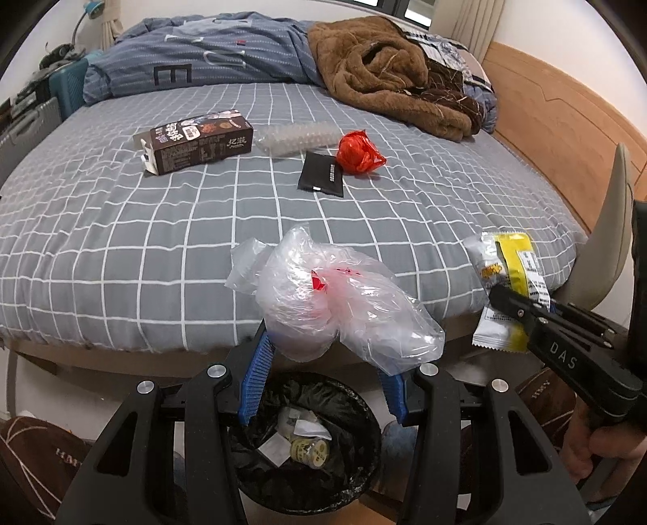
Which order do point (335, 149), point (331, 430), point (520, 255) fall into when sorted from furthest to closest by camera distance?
1. point (331, 430)
2. point (335, 149)
3. point (520, 255)

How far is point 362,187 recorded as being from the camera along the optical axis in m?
0.338

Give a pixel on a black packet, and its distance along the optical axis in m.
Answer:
[324, 174], 0.333 m

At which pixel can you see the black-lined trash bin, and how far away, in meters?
(348, 477), 0.330 meters

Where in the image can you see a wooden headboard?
[566, 129]

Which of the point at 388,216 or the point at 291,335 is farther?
the point at 388,216

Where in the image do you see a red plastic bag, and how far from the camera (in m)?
[358, 152], 0.324 m

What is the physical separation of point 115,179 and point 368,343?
39.2 centimetres

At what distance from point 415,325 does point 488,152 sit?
0.968 metres

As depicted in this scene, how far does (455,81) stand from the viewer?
76.2 centimetres

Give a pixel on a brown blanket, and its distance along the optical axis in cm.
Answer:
(384, 77), 62.8 cm

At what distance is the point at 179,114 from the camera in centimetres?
43.5

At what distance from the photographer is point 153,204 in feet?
0.793

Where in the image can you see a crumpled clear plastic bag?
(332, 299)

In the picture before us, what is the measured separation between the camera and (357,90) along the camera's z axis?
25.42 inches

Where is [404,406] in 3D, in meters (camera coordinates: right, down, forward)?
(0.025, 0.043, 0.064)

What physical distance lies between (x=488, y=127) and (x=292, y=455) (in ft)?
5.321

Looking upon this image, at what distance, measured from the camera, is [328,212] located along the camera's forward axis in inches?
10.95

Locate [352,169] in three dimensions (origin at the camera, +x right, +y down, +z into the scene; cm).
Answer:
(4.6, -14.0, 34.3)

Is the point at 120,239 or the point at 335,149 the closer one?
the point at 120,239

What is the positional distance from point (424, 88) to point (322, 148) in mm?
690

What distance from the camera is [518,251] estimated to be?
153 millimetres

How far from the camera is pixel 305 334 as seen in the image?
9.1 centimetres
